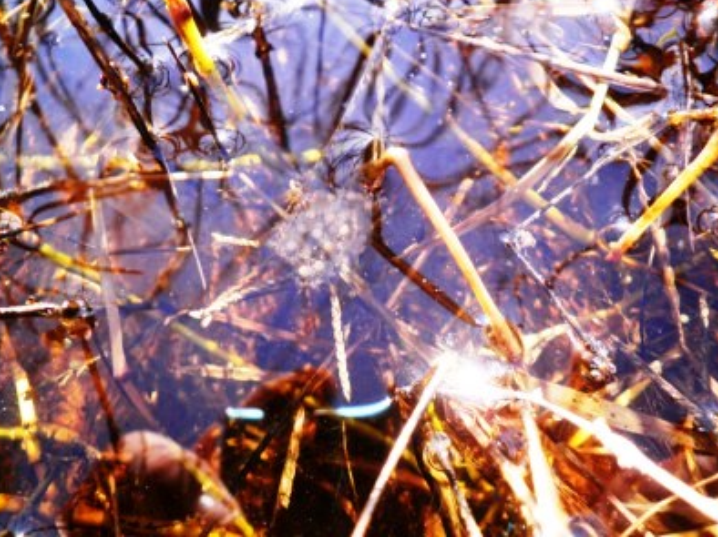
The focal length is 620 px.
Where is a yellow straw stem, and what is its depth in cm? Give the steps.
Pixel: (460, 257)
Edge pixels: (392, 148), (518, 361)
Apparent size = √((518 - 392)² + (361 - 148)²) = 247 px
Physical size ≈ 9.0 cm
Distance = focal length · physical size / apparent size = 620 · 9.0 / 247 = 22.6 cm
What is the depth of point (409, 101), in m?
0.291
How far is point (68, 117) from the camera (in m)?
0.292
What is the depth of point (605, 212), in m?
0.259
